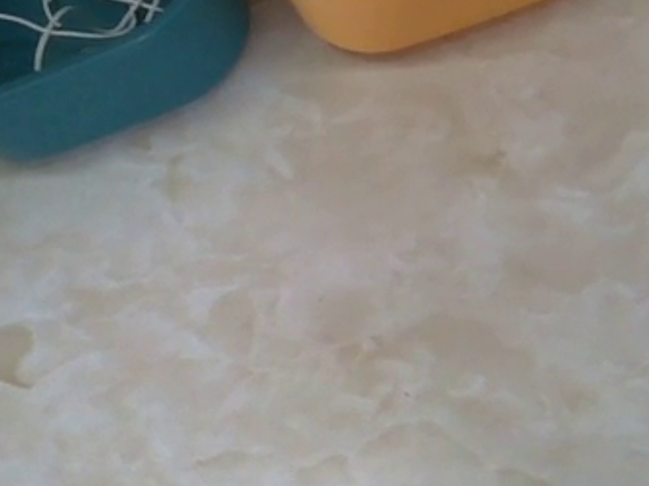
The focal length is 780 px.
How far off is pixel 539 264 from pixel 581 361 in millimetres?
37

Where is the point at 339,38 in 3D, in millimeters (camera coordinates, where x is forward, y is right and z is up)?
(311, 6, 83)

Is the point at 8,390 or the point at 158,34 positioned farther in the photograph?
the point at 8,390

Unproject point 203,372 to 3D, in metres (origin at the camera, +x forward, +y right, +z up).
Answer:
(0.300, -0.046, -0.049)

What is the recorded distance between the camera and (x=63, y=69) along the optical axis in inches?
11.15

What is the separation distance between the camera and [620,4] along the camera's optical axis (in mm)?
306

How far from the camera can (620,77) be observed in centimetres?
29.5

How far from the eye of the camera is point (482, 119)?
30.5 centimetres

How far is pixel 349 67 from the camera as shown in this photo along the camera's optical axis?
0.33 m

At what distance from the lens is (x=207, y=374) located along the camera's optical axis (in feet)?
0.98

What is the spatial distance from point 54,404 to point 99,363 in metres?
0.02

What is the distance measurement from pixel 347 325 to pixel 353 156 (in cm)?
7.0

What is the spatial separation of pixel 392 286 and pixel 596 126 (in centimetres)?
9.9

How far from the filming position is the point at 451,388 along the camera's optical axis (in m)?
0.27

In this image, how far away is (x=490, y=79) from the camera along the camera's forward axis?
310 millimetres

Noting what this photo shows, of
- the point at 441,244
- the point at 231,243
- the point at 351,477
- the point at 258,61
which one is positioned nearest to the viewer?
the point at 351,477

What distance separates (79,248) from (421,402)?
0.529ft

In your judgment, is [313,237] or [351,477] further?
[313,237]

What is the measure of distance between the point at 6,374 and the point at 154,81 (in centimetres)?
13.5

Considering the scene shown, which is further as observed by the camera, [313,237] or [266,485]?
[313,237]

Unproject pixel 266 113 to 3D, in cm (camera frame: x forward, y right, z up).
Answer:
(33.3, -2.5, 5.6)

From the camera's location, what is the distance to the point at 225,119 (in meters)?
0.34

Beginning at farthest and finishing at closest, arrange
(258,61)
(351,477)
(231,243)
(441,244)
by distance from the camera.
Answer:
(258,61), (231,243), (441,244), (351,477)
